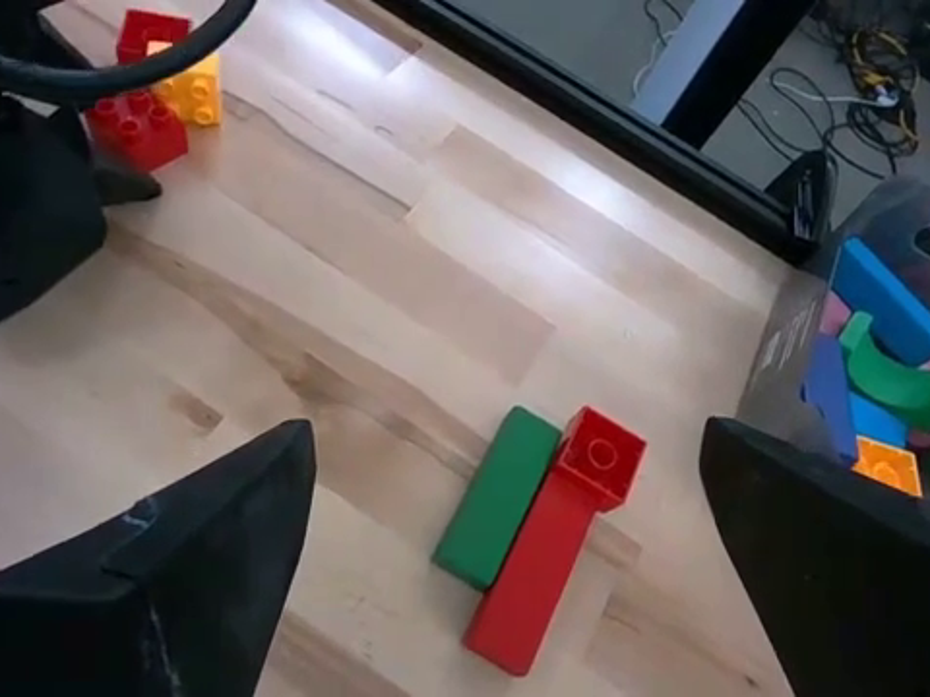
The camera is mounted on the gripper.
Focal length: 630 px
Q1. If a loop walks image rows from top to bottom, which of the red bar at [502, 637] or the green bar at [487, 521] does it hit first?
A1. The green bar

Q2. To move the red studded block at [138, 128] farther from the middle of the picture, which way would it have to go, right or left?
A2. Left

Q3. To slide the blue block at [913, 335] toward the red studded block at [138, 128], which way should I push it, right or left, from the camera's view?
A3. Left

Q4. If this photo were mirrored by mistake, on which side of the blue block at [913, 335] would the green bar at [487, 521] appear, right or left?
A4. Right

